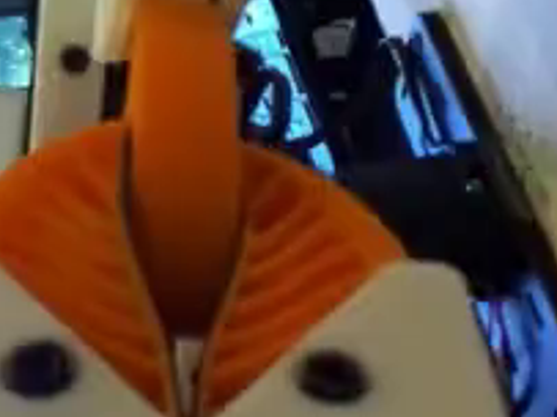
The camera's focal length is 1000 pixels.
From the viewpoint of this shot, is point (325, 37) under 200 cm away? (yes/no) yes
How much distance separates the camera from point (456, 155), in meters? 0.451 m
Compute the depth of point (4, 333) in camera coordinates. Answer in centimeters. 14.7 cm
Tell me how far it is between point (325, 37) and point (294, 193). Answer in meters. 0.647 m
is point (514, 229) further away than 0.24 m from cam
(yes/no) yes
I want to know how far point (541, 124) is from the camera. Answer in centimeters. 40.3 cm
